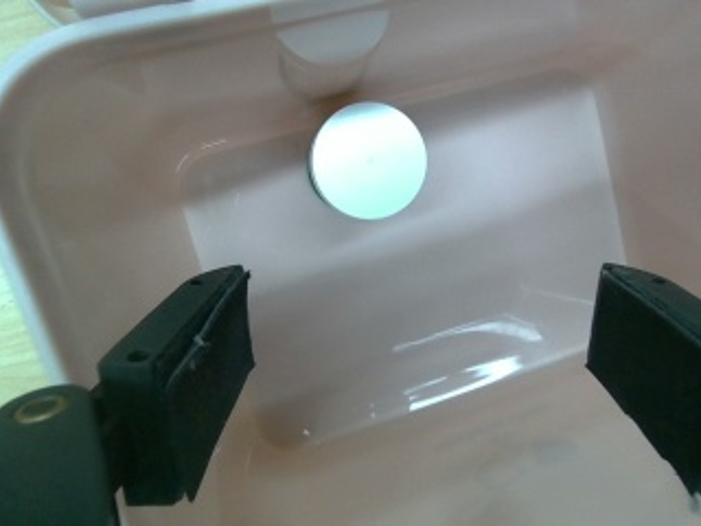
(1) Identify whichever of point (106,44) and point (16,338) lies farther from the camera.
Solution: point (16,338)
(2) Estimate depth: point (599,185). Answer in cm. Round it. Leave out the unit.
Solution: 23
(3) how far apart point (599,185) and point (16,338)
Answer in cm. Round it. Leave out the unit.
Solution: 28
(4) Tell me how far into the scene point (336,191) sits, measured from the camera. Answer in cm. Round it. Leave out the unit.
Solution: 16
